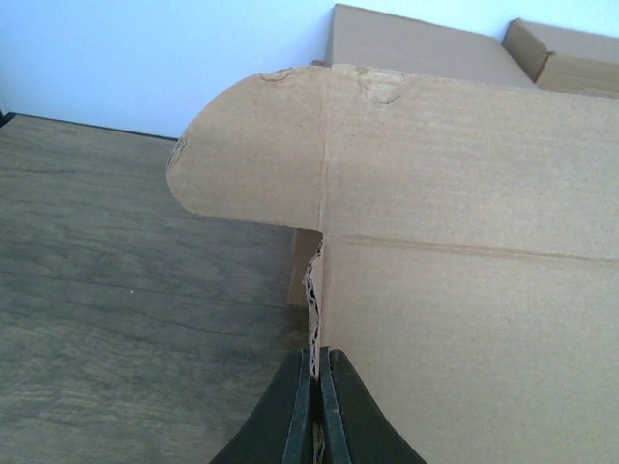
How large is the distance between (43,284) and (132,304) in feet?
0.259

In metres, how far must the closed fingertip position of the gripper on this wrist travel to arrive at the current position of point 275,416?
0.034

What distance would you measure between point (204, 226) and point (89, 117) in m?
0.260

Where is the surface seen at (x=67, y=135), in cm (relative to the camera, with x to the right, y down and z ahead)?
(-30.5, -12.3, 46.4)

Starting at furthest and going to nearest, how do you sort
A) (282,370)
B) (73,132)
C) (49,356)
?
1. (73,132)
2. (49,356)
3. (282,370)

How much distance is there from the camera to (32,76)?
0.467m

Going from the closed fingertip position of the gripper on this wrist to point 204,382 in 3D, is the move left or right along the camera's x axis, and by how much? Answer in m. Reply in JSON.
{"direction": "left", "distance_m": 0.085}

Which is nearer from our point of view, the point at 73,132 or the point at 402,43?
the point at 402,43

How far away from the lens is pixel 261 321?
0.335 m

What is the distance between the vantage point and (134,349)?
0.300m

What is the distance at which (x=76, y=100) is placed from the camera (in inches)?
19.17

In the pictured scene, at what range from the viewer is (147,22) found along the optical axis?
0.418 metres

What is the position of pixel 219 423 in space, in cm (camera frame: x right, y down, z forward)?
(-6.8, 13.7, 27.3)

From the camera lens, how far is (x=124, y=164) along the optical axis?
44.5 centimetres

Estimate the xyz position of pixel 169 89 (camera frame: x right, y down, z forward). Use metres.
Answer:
(-0.180, -0.183, 0.472)

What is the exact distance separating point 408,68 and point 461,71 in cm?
5.4

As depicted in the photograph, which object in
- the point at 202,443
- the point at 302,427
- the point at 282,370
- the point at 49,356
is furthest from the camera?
the point at 49,356

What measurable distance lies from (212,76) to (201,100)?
3.5 centimetres

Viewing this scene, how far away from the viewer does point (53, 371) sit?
27.8cm

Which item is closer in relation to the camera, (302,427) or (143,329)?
(302,427)

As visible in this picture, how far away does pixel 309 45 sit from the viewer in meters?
0.431

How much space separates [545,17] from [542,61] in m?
0.100

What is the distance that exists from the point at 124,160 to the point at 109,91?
0.336 ft

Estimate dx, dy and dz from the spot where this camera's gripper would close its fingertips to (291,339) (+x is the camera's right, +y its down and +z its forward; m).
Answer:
(-0.019, 0.056, 0.233)

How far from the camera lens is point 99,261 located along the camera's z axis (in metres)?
0.350

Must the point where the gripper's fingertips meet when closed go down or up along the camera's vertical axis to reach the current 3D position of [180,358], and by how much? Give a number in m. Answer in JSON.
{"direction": "down", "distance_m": 0.063}

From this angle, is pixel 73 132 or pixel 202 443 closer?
pixel 202 443
